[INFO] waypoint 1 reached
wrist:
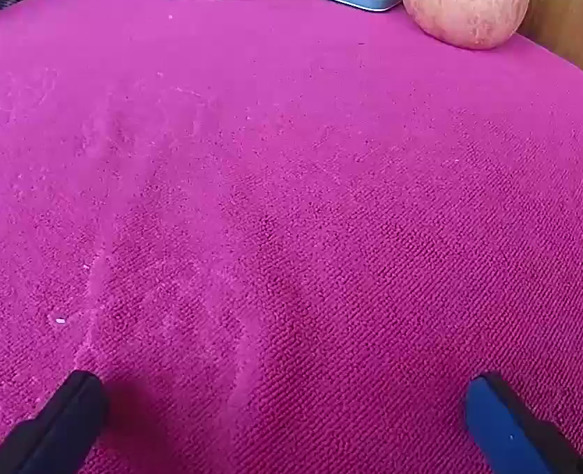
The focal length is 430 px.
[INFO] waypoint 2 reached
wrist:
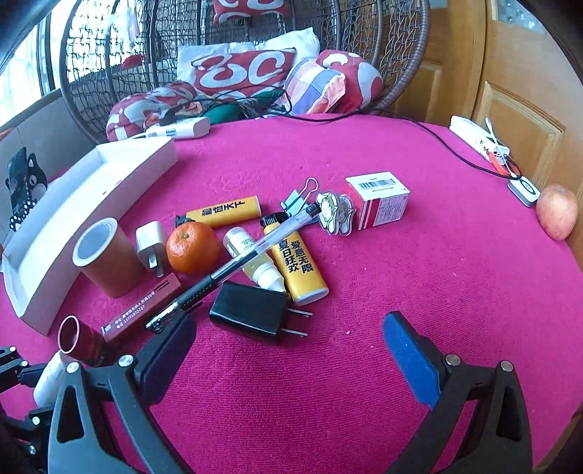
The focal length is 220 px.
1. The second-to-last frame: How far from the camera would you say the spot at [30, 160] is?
about 0.168 metres
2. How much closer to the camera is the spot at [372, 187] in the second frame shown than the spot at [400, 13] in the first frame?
0.090 metres
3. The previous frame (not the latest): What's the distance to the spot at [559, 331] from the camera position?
about 0.121 metres
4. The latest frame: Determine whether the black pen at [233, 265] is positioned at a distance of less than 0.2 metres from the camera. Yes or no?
yes
